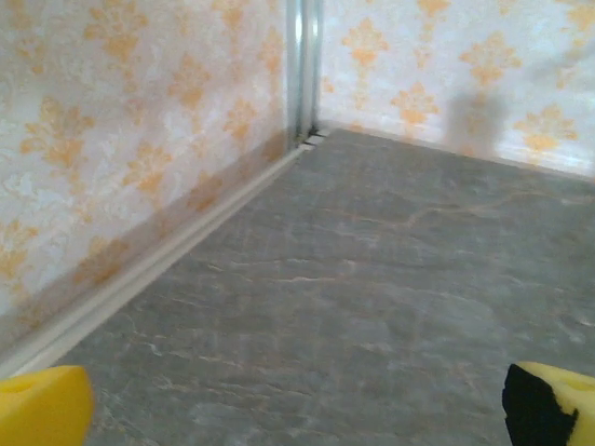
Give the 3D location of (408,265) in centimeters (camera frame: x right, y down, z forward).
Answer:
(8.7, 3.3, 33.3)

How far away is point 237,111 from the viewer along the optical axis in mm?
482

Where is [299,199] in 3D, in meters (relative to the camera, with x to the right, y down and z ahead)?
(0.002, -0.023, 0.411)

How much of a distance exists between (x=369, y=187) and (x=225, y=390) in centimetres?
25.7

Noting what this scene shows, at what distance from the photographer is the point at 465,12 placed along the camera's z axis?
0.442m

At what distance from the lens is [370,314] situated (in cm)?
28.9

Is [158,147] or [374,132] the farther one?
[374,132]

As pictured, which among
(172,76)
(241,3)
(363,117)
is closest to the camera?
(172,76)

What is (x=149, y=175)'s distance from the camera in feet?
1.295

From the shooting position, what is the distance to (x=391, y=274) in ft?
1.059

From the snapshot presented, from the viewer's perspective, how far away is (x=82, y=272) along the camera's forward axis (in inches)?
14.13

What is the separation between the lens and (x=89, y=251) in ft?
1.178

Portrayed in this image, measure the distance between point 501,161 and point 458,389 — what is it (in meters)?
0.322

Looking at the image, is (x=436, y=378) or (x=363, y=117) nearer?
(x=436, y=378)

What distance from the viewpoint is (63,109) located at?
0.304 metres

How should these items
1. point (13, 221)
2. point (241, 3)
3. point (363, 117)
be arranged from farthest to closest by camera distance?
point (363, 117) → point (241, 3) → point (13, 221)

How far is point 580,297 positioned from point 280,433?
23.4 centimetres

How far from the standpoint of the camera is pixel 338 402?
0.236 m

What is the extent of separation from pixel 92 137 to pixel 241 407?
0.236 metres

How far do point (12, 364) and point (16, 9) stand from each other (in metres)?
0.222

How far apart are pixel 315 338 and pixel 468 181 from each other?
10.28 inches

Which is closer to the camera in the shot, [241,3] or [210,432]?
[210,432]

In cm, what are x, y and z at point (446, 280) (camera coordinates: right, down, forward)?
(11.1, 4.3, 31.9)
